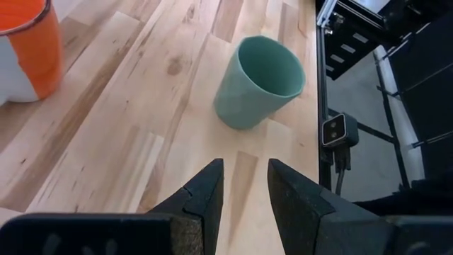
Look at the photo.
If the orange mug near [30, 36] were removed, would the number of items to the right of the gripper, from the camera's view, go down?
no
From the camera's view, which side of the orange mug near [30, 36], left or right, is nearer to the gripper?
right
